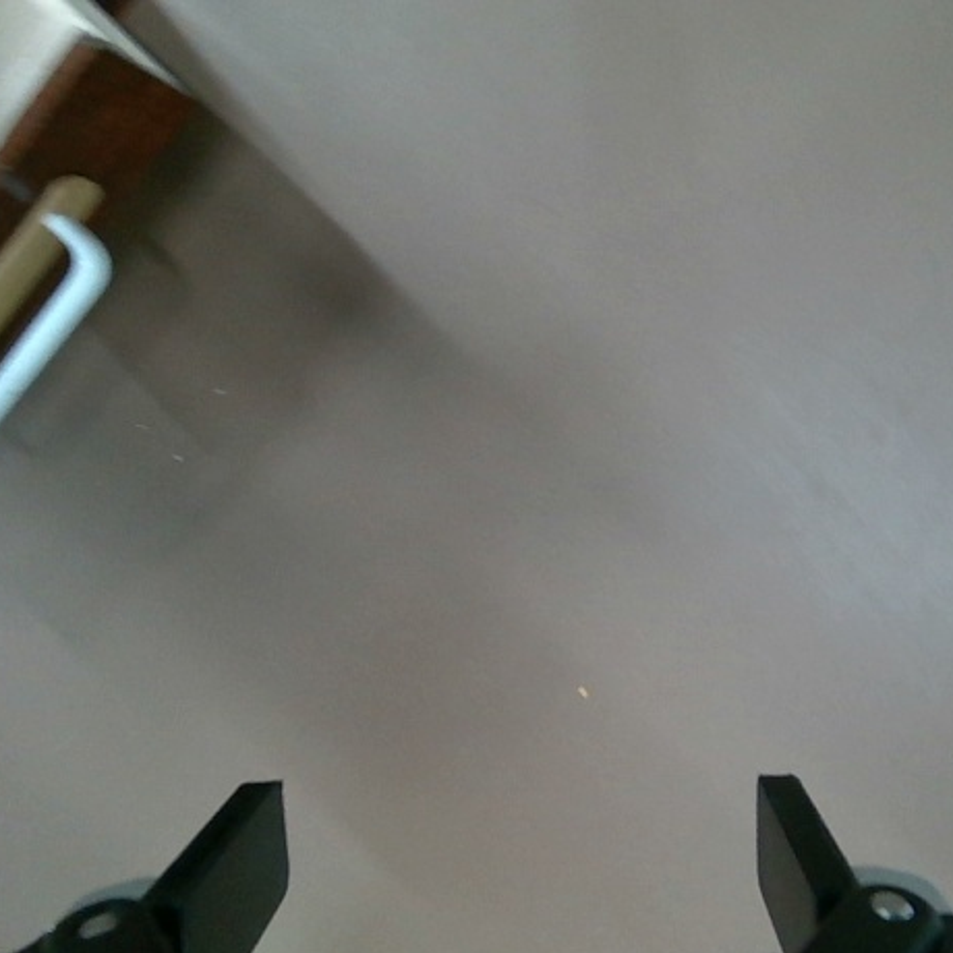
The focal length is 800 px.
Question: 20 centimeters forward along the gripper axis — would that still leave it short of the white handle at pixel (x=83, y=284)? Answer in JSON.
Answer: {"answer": true}

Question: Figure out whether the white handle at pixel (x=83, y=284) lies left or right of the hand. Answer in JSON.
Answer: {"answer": "left"}

